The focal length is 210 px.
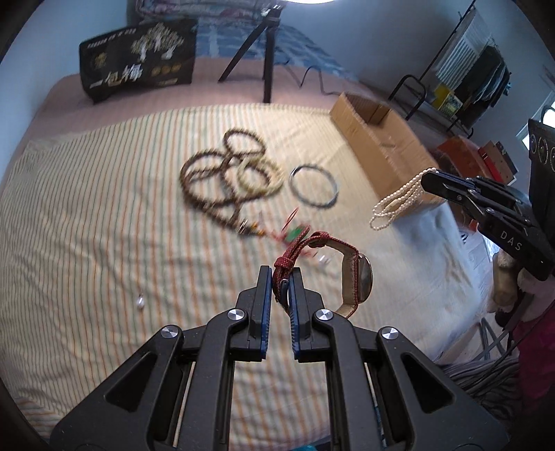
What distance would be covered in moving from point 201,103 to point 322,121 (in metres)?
0.232

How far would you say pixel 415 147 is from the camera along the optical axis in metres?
0.382

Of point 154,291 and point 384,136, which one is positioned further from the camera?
point 384,136

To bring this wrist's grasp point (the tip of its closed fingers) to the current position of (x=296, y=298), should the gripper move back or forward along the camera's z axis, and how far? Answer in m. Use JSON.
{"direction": "back", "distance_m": 0.044}

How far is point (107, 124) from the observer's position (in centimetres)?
24.3

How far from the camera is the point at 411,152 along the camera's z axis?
394mm

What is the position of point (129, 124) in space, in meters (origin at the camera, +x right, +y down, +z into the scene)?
(-0.231, -0.147, 0.251)

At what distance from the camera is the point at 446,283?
0.960ft

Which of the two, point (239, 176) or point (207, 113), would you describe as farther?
point (207, 113)

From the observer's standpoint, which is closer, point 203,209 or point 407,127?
point 203,209

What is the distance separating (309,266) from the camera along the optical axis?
0.235 metres

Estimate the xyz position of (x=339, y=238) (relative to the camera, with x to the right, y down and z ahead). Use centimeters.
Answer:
(7.8, 2.4, 26.6)

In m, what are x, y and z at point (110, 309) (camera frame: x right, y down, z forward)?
(-0.165, 0.090, 0.149)

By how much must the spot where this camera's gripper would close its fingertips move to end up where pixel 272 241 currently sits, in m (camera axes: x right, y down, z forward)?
(-0.005, -0.010, 0.106)

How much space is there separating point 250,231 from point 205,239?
0.163ft

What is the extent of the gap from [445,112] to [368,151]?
227.5 cm

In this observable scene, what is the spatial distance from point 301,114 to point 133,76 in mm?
334

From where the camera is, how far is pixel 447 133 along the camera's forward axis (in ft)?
6.683

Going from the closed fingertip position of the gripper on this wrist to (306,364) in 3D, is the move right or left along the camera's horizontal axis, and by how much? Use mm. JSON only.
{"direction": "right", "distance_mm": 30}

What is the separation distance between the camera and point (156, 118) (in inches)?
10.69

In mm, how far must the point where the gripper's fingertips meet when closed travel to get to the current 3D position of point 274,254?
100

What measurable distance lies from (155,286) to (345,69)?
983 millimetres

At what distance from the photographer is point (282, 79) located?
45.2 cm

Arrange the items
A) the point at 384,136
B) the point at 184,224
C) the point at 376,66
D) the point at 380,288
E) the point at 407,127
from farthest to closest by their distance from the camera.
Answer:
1. the point at 376,66
2. the point at 384,136
3. the point at 407,127
4. the point at 380,288
5. the point at 184,224

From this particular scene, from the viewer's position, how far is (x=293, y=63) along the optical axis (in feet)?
1.869

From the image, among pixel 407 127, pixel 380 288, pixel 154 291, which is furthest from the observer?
pixel 407 127
